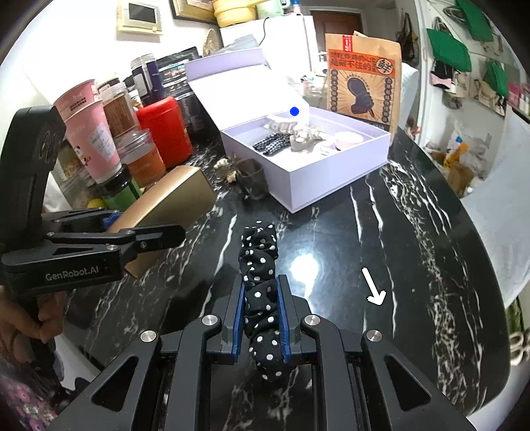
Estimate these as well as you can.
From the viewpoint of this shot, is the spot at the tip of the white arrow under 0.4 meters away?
Yes
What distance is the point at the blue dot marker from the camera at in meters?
The camera is separated from the point at the blue dot marker by 0.40 meters.
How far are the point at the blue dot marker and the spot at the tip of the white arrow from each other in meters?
Measured point to point, the point at the blue dot marker and the spot at the tip of the white arrow are 0.41 meters apart.
